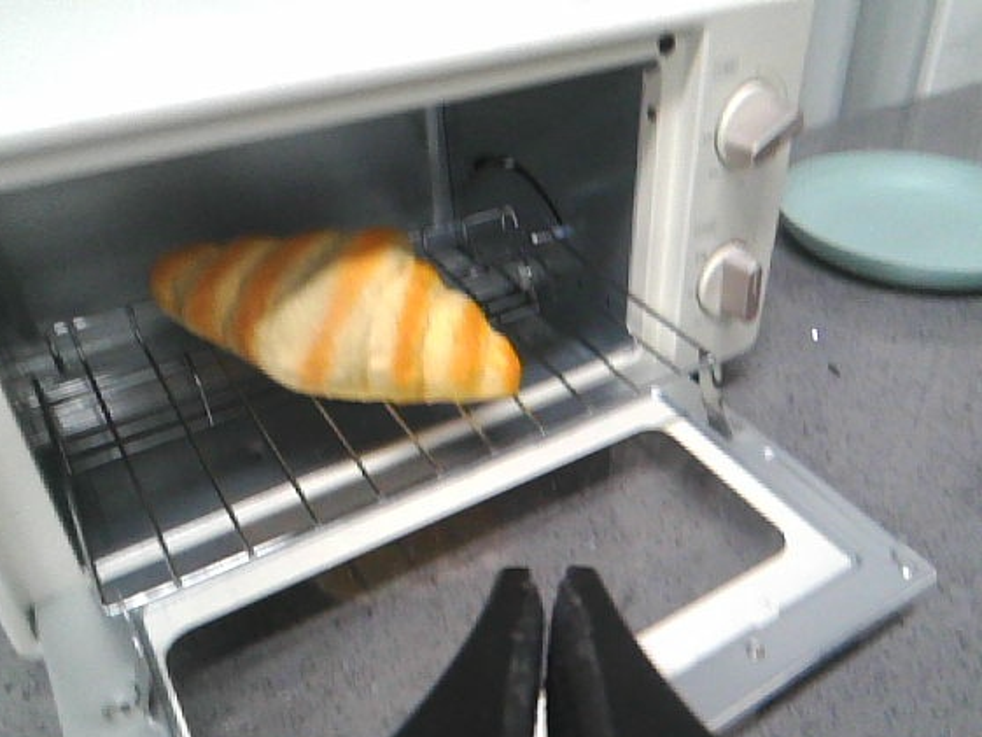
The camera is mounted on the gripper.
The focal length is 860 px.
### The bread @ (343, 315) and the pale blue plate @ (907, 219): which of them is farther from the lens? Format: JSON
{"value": "pale blue plate"}

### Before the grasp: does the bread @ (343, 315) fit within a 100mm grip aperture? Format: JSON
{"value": true}

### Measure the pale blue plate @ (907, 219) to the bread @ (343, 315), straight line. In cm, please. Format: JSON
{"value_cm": 47.6}

